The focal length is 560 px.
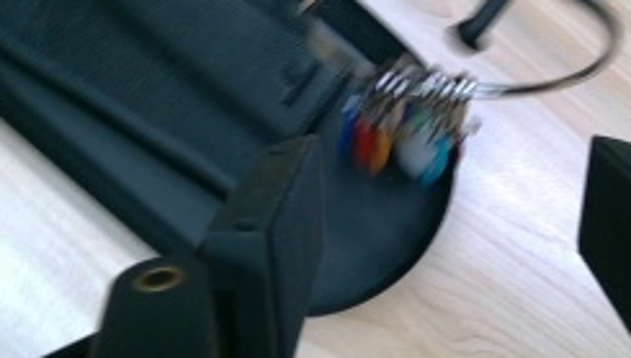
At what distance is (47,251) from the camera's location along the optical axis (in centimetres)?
29.4

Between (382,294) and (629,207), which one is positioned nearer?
(629,207)

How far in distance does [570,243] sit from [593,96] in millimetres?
88

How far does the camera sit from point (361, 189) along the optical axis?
0.967ft

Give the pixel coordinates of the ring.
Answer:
[467, 24]

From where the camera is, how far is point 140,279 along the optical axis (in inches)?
2.92

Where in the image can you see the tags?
(403, 127)

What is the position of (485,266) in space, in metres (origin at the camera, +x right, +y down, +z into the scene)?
(0.092, 0.047, 0.293)

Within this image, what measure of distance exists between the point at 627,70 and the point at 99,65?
0.960ft

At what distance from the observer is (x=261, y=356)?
0.079 m

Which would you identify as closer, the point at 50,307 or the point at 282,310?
the point at 282,310

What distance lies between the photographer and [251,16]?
1.009 feet

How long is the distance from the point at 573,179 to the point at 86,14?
27.6 cm

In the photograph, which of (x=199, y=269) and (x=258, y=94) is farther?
(x=258, y=94)

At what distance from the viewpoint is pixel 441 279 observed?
0.957 feet

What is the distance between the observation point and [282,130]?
299mm

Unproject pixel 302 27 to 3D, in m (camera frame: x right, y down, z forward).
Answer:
(-0.006, -0.083, 0.306)

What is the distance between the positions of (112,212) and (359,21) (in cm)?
15.8

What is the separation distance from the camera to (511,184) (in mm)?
299
